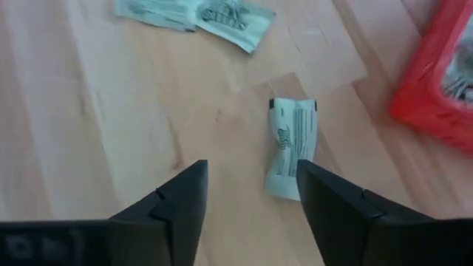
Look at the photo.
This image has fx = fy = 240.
From the wrist cam's point of view, where is the pale green-and-white packet near (293, 114) relative to the gripper's aim, horizontally and vertically, in mm? A rough figure will do. -> 24 millimetres to the right; 14 millimetres up
Determine the axial distance between the fingertips and the red basket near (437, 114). Use mm. A rough figure will do. -> 10 millimetres
With 100 millimetres more along my pointing direction, would I still be short of the pale green-and-white packet near (293, 114)? True or false? -> false
Should the jaws be shifted right to match up with the red basket? True or false? -> true
